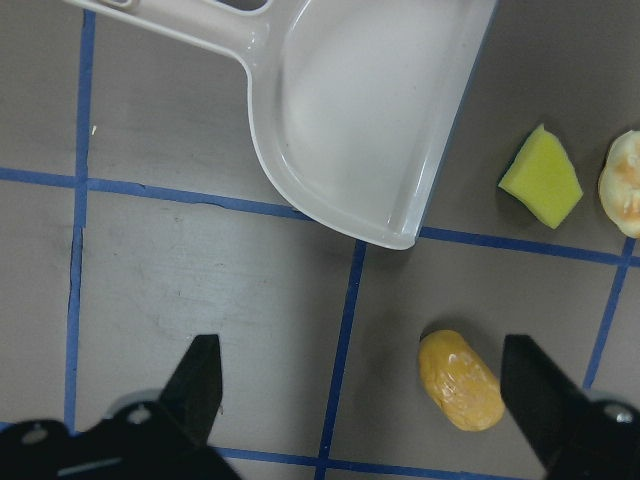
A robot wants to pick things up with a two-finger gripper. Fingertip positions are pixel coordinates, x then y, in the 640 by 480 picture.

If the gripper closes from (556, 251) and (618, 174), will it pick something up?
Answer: No

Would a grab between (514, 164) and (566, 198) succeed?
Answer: No

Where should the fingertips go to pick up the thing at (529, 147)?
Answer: [[527, 230], [557, 125]]

